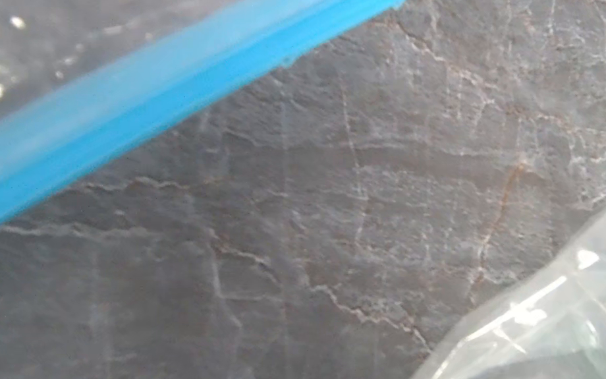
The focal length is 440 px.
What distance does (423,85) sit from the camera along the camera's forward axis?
123 mm

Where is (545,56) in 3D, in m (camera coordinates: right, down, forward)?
(0.078, -0.040, 0.134)

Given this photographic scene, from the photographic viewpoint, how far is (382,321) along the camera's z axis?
115 mm

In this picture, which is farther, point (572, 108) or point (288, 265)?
point (572, 108)

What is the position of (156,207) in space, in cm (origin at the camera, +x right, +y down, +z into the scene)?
(-3.2, 0.4, 10.5)

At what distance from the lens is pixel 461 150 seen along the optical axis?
0.12 metres

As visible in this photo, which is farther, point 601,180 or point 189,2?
point 601,180

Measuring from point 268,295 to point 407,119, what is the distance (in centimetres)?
5.8

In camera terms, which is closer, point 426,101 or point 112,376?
point 112,376

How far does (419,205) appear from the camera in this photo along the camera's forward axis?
12.0 centimetres

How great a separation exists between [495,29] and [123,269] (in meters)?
0.12

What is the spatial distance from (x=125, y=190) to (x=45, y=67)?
0.093ft

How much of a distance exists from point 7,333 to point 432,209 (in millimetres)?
100

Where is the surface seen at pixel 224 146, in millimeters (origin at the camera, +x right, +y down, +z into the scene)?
(-18, -9, 110)

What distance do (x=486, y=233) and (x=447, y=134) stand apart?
30mm

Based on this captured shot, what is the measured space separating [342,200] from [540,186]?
2.58 inches

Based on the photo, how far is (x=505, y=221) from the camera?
0.413 ft

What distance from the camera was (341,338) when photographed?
0.11m

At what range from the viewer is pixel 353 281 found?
0.11m

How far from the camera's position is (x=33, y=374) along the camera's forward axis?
9.8 centimetres

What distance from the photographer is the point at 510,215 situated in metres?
0.13
